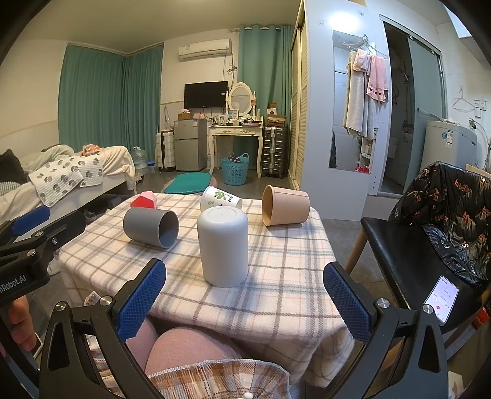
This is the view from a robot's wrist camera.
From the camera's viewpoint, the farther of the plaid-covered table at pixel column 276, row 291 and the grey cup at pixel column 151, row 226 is the grey cup.
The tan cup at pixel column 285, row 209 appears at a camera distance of fifteen inches.
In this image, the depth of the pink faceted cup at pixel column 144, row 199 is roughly sixteen inches.
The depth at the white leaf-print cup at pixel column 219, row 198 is sixteen inches.
